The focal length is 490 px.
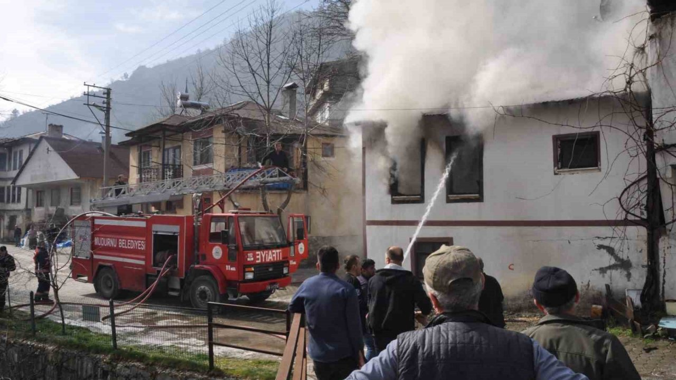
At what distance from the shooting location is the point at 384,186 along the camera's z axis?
1292cm

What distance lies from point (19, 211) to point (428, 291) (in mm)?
50285

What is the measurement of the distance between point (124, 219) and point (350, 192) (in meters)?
12.7

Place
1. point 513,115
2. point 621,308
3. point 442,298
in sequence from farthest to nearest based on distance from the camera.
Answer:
point 513,115, point 621,308, point 442,298

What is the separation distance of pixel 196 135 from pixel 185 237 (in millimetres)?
12788

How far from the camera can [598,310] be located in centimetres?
430

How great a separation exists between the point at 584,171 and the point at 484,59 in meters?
3.59

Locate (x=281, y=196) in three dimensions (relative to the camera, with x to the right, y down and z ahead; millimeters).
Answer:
(-2589, 301, 22531)

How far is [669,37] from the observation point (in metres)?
8.84

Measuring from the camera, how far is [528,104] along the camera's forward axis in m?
10.6

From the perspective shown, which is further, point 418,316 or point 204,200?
point 204,200

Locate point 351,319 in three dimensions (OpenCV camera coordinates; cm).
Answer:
(12, 110, 420)

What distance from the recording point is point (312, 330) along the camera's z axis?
429 cm

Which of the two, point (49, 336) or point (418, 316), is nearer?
point (418, 316)

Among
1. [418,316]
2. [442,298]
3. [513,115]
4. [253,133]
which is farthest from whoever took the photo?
[253,133]

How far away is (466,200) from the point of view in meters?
11.6

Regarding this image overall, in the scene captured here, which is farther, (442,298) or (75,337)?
(75,337)

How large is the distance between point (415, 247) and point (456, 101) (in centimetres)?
368

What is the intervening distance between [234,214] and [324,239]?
1151 cm

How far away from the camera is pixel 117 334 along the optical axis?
8.89 metres

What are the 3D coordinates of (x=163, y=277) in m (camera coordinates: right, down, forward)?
(-4.53, 2.27, 12.82)

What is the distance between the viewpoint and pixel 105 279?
14.7 m

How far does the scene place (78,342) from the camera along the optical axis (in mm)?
8867
